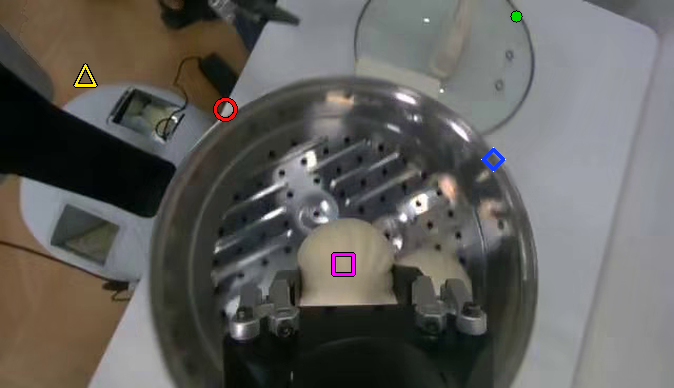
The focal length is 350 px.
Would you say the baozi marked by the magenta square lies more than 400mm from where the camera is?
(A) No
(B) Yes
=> (A)
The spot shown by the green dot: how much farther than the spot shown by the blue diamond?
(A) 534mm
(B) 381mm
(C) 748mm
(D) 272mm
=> (D)
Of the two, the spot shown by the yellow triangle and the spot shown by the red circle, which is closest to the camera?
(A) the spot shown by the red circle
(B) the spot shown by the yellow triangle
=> (A)
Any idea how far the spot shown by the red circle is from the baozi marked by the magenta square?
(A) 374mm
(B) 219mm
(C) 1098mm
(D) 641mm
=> (A)
